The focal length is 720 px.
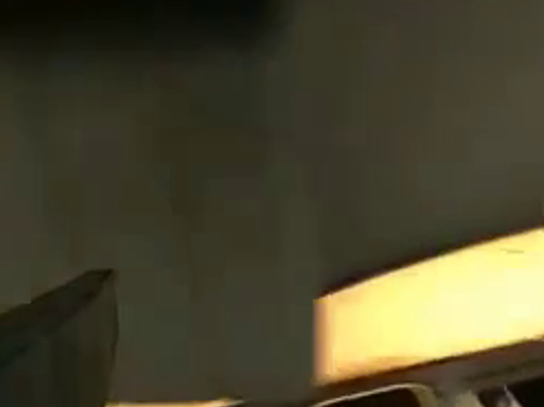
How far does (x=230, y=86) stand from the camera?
200mm

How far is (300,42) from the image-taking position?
19.8 cm

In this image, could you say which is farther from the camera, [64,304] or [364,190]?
[364,190]

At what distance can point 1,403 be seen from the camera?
0.242 feet

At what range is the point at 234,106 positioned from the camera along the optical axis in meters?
0.20

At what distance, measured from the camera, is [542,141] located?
23.3 centimetres

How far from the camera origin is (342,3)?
195 mm

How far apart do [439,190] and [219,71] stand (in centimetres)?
8.5

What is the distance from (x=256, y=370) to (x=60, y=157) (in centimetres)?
10.6

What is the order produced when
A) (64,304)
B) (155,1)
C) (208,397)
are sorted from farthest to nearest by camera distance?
(208,397) > (155,1) > (64,304)

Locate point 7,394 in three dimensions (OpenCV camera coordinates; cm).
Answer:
(-2.7, 2.0, 7.5)

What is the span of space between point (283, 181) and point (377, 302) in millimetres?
71

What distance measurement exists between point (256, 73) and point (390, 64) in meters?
0.04

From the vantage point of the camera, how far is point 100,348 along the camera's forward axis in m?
0.10

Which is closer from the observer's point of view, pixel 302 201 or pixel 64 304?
pixel 64 304

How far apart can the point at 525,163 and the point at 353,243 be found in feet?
0.21

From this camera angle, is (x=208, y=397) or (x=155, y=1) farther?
(x=208, y=397)

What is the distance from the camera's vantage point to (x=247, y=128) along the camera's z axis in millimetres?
207

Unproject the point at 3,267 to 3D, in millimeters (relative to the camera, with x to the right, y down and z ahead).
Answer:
(-79, 19, 214)

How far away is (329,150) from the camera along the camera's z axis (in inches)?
8.53

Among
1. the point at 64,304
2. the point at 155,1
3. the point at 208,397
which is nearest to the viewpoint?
the point at 64,304

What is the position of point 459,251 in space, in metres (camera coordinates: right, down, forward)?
(0.068, 0.017, 0.257)
